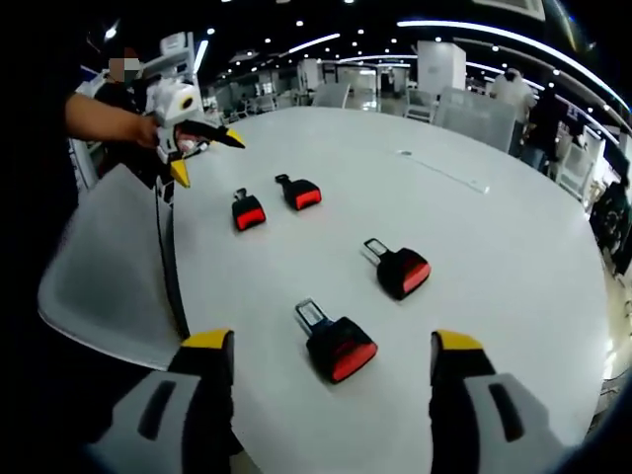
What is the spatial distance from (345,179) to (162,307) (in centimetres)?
40.2

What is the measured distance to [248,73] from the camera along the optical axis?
4399 millimetres

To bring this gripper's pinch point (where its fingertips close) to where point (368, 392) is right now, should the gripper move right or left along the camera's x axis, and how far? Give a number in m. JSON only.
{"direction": "right", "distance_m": 0.036}

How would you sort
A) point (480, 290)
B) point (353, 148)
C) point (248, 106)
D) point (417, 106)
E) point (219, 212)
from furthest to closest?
point (248, 106) → point (417, 106) → point (353, 148) → point (219, 212) → point (480, 290)

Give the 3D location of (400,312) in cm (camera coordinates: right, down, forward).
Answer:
(8.2, 7.5, 20.1)

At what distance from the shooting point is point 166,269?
11.03 inches

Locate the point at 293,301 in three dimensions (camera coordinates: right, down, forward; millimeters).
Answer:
(-32, 66, 222)

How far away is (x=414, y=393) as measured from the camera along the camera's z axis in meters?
0.14

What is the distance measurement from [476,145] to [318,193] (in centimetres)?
83.7

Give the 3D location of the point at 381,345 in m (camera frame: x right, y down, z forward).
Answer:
(0.056, 0.099, 0.178)

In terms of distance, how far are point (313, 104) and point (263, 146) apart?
4.340 ft

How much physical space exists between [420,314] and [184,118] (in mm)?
450

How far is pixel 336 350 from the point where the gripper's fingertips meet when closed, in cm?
4.0

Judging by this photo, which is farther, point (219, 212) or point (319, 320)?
point (219, 212)

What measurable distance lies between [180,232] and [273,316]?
27.5cm

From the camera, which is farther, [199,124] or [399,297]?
[199,124]

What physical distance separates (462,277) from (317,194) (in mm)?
255

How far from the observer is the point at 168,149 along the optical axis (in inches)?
9.28

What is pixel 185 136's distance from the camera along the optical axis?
28.6 cm

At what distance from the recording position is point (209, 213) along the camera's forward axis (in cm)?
37.1

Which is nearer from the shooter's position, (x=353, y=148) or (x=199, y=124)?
(x=199, y=124)

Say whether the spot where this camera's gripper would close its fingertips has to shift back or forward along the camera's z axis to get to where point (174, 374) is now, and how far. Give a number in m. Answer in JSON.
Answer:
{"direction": "back", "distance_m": 0.068}

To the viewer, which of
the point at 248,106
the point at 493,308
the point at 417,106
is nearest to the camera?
the point at 493,308

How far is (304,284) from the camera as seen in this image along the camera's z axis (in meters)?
0.24

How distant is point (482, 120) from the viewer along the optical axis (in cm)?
69.4

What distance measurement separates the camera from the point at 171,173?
247 millimetres

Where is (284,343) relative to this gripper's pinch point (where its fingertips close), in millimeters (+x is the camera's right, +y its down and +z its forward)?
(-42, 38, 61)
